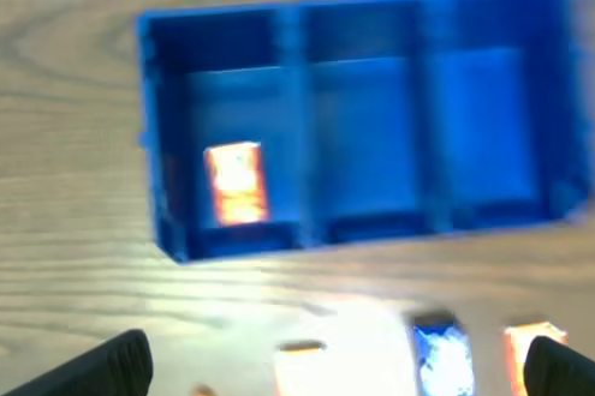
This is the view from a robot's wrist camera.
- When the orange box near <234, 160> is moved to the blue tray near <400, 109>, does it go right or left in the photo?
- right
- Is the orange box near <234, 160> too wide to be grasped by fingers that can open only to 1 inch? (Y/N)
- Y
